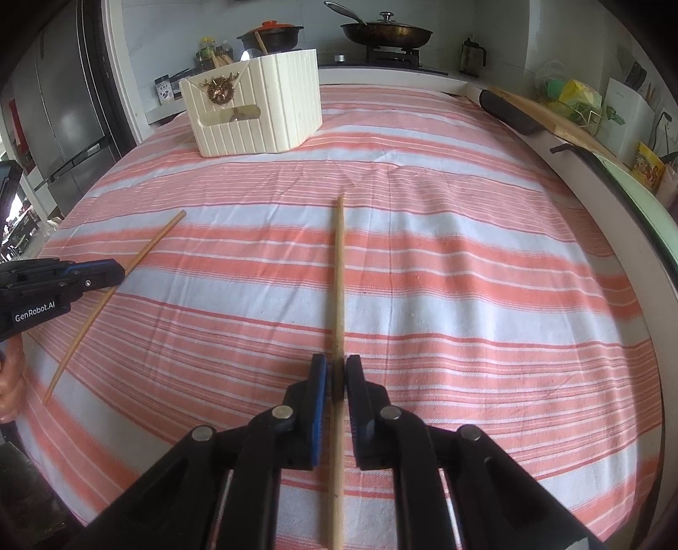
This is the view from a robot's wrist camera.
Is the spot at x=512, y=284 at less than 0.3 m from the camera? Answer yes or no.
yes
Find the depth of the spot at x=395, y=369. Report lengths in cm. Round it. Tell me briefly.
The range from the camera to the spot at x=395, y=369 is 12 cm.
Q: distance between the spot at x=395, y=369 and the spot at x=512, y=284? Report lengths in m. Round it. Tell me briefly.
The estimated distance from the spot at x=512, y=284 to the spot at x=395, y=369 is 0.11 m.
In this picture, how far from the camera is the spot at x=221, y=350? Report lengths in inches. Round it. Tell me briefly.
From where the picture was taken, the spot at x=221, y=350 is about 5 in away.
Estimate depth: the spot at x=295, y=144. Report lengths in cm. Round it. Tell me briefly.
The estimated depth of the spot at x=295, y=144 from the camera is 27 cm.
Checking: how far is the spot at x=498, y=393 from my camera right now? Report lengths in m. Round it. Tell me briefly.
Along the camera's viewing axis, the spot at x=498, y=393 is 0.11 m out.
